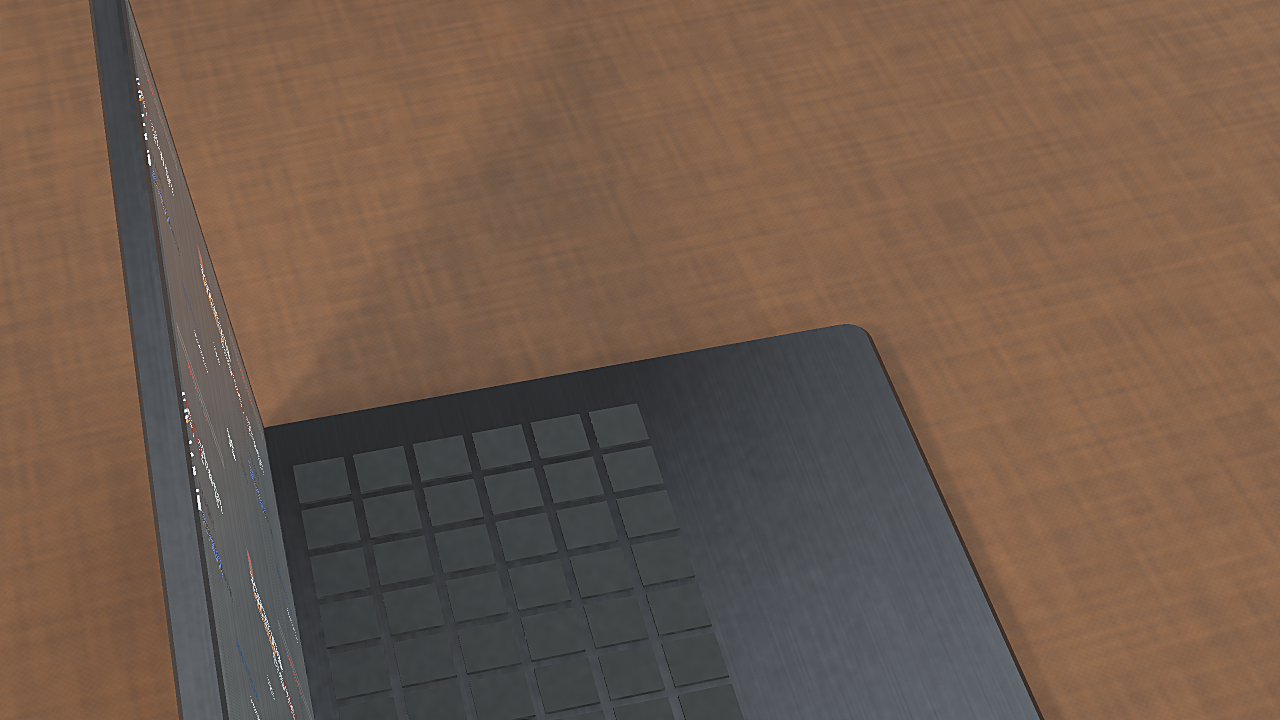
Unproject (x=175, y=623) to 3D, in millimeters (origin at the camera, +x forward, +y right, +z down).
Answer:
(432, -89, 50)

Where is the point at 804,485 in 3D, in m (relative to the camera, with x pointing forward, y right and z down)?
(0.702, 0.051, 0.039)

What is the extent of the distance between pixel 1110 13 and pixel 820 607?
33.3cm

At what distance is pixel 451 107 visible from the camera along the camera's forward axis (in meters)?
0.851

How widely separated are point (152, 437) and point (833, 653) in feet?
0.840

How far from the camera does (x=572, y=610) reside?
0.666 m

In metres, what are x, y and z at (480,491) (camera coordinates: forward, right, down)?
(0.701, -0.049, 0.041)

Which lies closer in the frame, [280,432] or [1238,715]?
[1238,715]

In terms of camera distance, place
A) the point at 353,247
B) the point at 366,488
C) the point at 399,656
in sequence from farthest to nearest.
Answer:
the point at 353,247
the point at 366,488
the point at 399,656

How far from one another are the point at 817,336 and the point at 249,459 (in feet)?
0.692

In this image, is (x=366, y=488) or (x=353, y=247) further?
(x=353, y=247)

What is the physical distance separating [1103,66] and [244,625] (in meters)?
0.487

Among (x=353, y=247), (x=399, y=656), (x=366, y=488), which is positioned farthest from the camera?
(x=353, y=247)

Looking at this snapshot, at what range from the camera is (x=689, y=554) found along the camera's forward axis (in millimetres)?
683

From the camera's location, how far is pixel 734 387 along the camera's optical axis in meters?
0.732

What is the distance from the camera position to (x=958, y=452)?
2.387 ft

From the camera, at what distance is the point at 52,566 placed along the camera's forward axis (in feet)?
2.282

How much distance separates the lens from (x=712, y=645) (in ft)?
2.156

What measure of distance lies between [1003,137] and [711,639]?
26.8cm

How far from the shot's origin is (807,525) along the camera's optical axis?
69.0 cm

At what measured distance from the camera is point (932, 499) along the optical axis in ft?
2.289

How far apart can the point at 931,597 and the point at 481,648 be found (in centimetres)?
13.4
